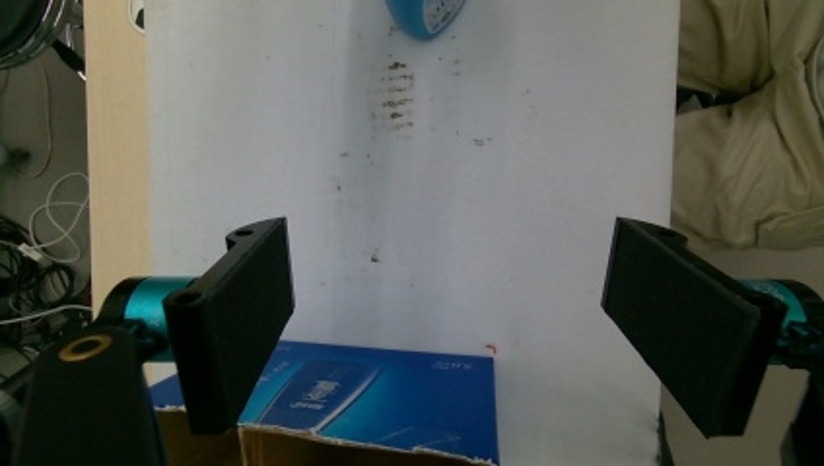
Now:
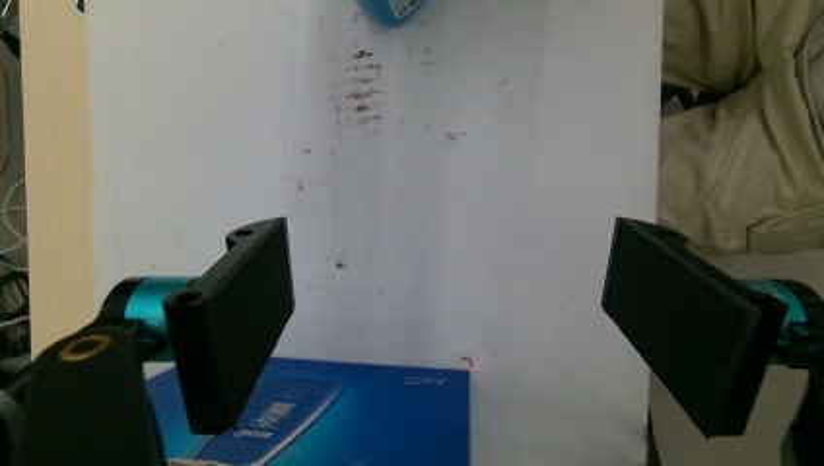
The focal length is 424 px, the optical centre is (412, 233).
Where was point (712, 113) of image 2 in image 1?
[727, 113]
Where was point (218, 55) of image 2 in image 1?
[264, 66]
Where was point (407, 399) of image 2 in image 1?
[438, 380]
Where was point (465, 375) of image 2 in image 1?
[489, 361]
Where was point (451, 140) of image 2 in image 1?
[478, 145]
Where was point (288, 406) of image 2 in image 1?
[333, 384]
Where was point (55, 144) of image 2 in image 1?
[115, 148]
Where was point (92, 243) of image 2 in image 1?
[149, 238]
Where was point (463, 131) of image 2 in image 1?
[489, 136]
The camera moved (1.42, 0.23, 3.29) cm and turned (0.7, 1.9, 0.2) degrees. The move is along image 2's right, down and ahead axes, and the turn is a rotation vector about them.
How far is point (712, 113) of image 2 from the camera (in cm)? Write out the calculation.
Match in image 1: (727, 113)
Lens distortion: small
Corrected for the turn = (727, 113) rotated by (-0.7, -1.9, -0.2) degrees = (704, 120)
Parallax in x = 704 - 712 = -8 px, too small to triangulate
Estimated depth: about 47.8 cm
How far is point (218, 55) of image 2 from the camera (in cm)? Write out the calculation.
Match in image 1: (264, 66)
Lens distortion: small
Corrected for the turn = (264, 66) rotated by (-0.7, -1.9, -0.2) degrees = (248, 70)
Parallax in x = 248 - 218 = 30 px
Pixels from centre = 248 - 412 = -164 px
Depth = (focal length * move right - pixels from centre * move ahead) / parallax = (424 * 1.42 - (-164) * 3.29) / 30 = (602.08 - (-539.56)) / 30 = 1141.64 / 30 = 38.1 cm
